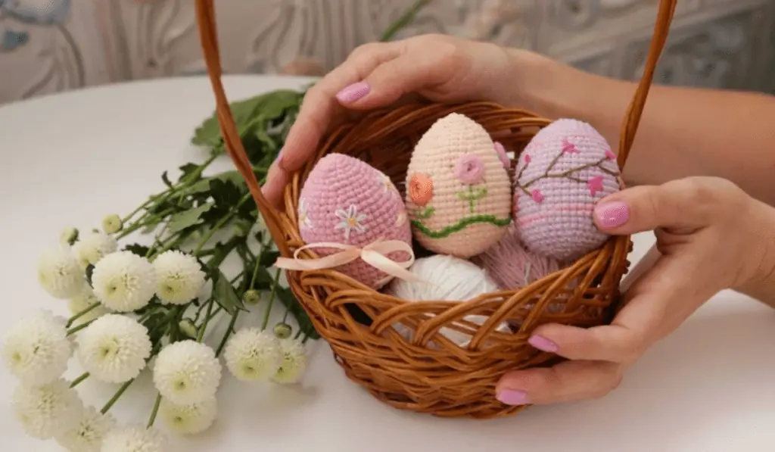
Report the depth value at the crochet egg seen at (457,188). (in centimeters) Answer: 56.2 cm
Give me the range from the camera to the white yarn ball. (in centimeters) Answer: 54.4 cm
What's the distance to the peach satin ribbon bow from the camera position (centimeters)? Answer: 53.2 cm
camera to the point at (8,234) distance pls
(in centimeters) Answer: 69.3 cm
Camera-to-point at (252,357) range (centimeters)? Answer: 54.8 cm
